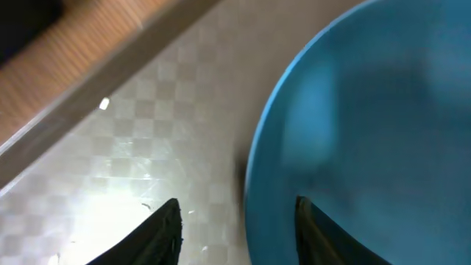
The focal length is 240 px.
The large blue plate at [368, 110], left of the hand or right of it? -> Right for the large blue plate at [368, 110].
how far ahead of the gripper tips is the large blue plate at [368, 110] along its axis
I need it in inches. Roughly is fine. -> I'd say 3 inches.
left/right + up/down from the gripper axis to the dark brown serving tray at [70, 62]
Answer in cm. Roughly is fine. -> Go 11 centimeters left and 5 centimeters up.
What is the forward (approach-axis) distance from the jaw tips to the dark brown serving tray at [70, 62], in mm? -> Around 86 millimeters to go.
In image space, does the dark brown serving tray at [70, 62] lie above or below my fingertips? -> The dark brown serving tray at [70, 62] appears above the fingertips in the 2D image.
